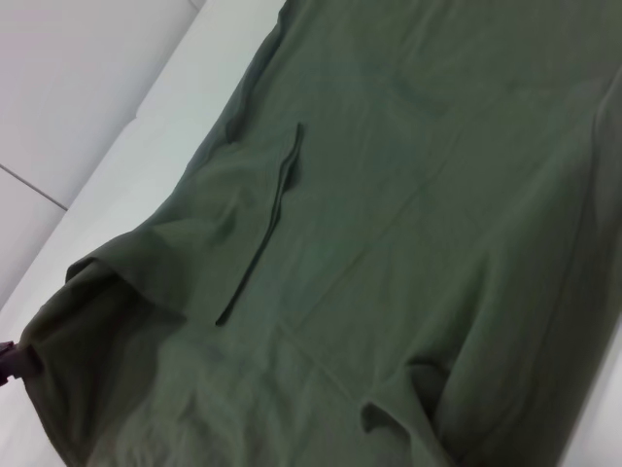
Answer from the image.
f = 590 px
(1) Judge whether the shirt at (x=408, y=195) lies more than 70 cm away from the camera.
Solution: no
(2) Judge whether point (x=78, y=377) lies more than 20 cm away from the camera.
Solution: yes
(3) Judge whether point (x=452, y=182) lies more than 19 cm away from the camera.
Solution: yes
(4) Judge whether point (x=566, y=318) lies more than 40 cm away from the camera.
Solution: no
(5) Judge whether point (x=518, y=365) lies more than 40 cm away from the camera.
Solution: no
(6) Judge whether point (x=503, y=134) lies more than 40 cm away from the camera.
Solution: no
